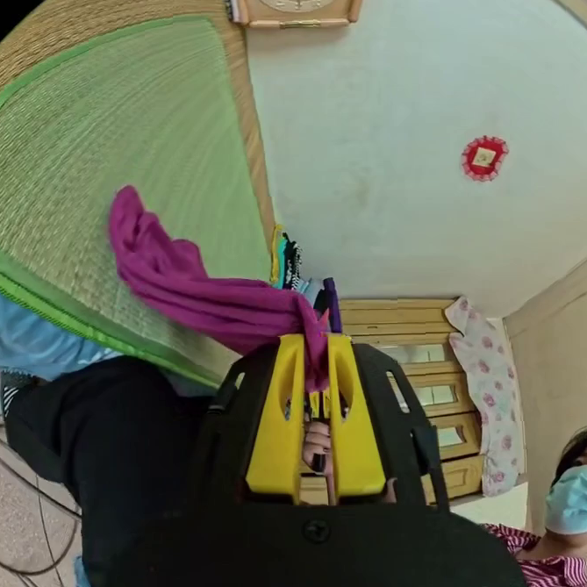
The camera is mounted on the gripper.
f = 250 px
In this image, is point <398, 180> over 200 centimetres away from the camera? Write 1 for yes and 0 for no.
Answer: 0
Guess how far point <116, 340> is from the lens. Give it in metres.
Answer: 0.239 metres
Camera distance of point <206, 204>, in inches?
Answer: 22.3 inches
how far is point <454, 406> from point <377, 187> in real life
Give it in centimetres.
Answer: 200.1 centimetres
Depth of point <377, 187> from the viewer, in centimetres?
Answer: 134.1 centimetres
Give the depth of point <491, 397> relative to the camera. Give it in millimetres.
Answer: 1688 millimetres
